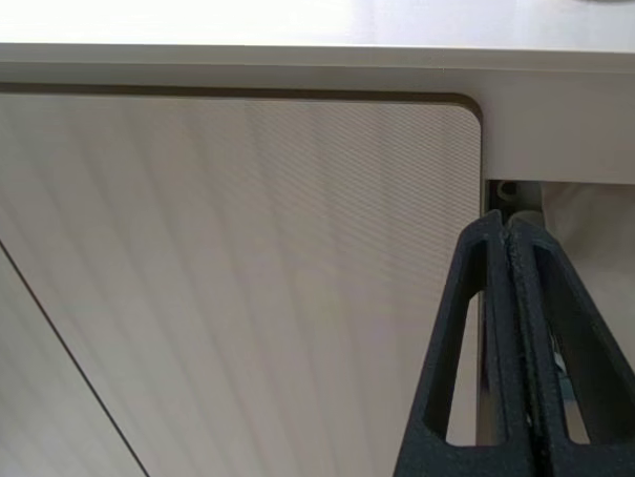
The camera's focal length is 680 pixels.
- Out of the cabinet door located at (193,324) and the point at (225,0), which one is the farther away?
1) the point at (225,0) 2) the cabinet door located at (193,324)
- 2
- More than 100 centimeters between the camera and the point at (372,467)?
1) No 2) Yes
- 1
- From the camera, how far is the point at (313,35)?
1) 23.0 centimeters 2) 45.4 centimeters 3) 11.7 centimeters
- 2
- What distance separates the point at (197,355) from the camera?
1) 41.4 centimeters 2) 112.9 centimeters 3) 186.5 centimeters 4) 68.3 centimeters
- 4
- depth of the point at (163,428)
1) 49.0 centimeters 2) 79.1 centimeters 3) 30.4 centimeters 4) 18.9 centimeters
- 2
- How far is the point at (134,210) from where the picture was taken?
1) 37.1 centimeters 2) 24.2 centimeters 3) 56.9 centimeters
- 3
- Range to the point at (81,81)?
1) 94.8 centimeters 2) 51.0 centimeters 3) 14.8 centimeters 4) 27.4 centimeters
- 2
